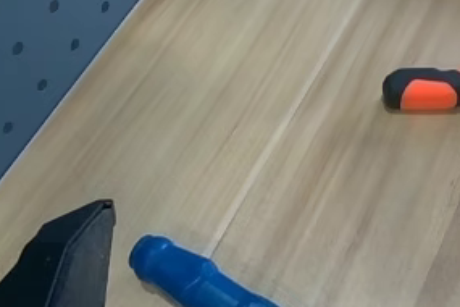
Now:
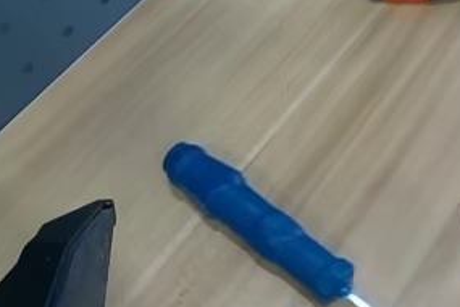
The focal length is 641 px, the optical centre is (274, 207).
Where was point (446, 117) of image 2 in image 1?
[410, 165]
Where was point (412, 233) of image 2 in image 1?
[394, 295]
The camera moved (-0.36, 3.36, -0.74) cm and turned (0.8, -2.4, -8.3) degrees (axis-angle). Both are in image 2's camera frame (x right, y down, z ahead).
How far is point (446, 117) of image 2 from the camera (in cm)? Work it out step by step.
Same point in image 1: (410, 165)
Lens distortion: small
With the camera's turn undone = (410, 165) rotated by (-0.8, 2.4, 8.3) degrees = (442, 196)
Disparity in y = 196 - 117 = 79 px
Pixels from centre = 196 - 207 = -11 px
Depth = (focal length * move down - pixels from centre * move ahead) / disparity = (641 * 3.36 - (-11) * (-0.74)) / 79 = (2153.76 - 8.14) / 79 = 2145.62 / 79 = 27.2 cm
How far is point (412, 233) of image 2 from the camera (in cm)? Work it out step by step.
Same point in image 1: (394, 295)
Lens distortion: small
With the camera's turn undone = (394, 295) rotated by (-0.8, 2.4, 8.3) degrees = (407, 323)
Disparity in y = 323 - 233 = 90 px
Pixels from centre = 323 - 207 = 116 px
Depth = (focal length * move down - pixels from centre * move ahead) / disparity = (641 * 3.36 - 116 * (-0.74)) / 90 = (2153.76 - (-85.84)) / 90 = 2239.6 / 90 = 24.9 cm
